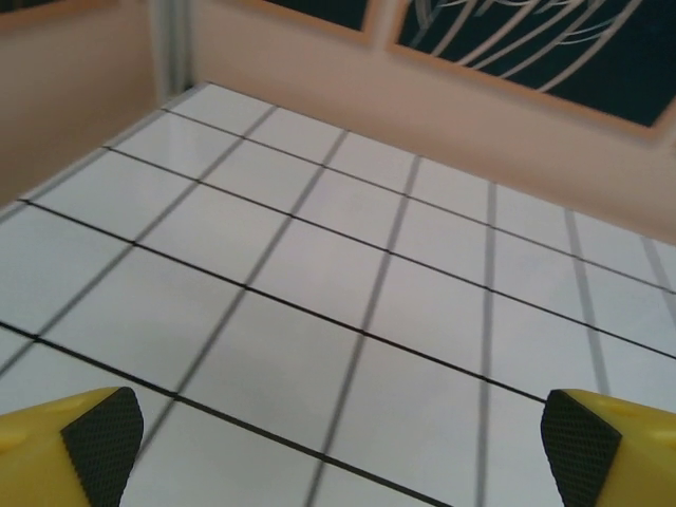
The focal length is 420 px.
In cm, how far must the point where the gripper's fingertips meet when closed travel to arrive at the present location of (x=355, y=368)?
21.6

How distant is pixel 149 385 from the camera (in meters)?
0.264

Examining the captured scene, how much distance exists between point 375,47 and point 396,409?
0.408 meters

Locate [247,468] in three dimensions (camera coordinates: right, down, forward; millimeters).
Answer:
(-51, 124, 242)

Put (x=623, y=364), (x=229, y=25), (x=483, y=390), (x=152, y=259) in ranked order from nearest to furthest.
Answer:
(x=483, y=390) < (x=152, y=259) < (x=623, y=364) < (x=229, y=25)

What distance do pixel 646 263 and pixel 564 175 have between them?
0.456ft

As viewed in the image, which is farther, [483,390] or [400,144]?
[400,144]

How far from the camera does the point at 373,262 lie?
38.5cm

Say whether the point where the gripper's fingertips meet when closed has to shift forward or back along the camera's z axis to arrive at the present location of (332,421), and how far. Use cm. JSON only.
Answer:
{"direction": "forward", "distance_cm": 17.8}

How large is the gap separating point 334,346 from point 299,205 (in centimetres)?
16.5

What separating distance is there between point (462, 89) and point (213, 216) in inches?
12.90

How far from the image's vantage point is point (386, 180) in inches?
19.07

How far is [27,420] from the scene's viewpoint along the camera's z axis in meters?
0.074

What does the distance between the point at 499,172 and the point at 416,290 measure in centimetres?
26.4

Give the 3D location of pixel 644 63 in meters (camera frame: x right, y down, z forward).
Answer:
(0.321, -0.200, 0.430)

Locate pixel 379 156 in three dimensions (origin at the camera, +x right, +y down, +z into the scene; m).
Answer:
(0.054, -0.123, 0.518)

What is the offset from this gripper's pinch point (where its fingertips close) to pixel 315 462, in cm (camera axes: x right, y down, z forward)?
(-1.4, 9.1, 15.8)

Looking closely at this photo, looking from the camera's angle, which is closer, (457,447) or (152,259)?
(457,447)

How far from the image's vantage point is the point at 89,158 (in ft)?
1.316

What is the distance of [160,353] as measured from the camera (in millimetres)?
280

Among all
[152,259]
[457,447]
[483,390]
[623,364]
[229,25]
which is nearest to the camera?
[457,447]

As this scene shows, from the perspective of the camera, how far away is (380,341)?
1.068ft

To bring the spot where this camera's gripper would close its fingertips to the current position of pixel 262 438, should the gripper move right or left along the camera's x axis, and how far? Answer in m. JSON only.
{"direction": "left", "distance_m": 0.047}

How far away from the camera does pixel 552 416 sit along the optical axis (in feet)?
0.292

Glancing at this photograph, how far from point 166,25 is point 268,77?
133 mm

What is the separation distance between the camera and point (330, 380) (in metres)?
0.293

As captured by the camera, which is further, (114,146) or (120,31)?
(120,31)
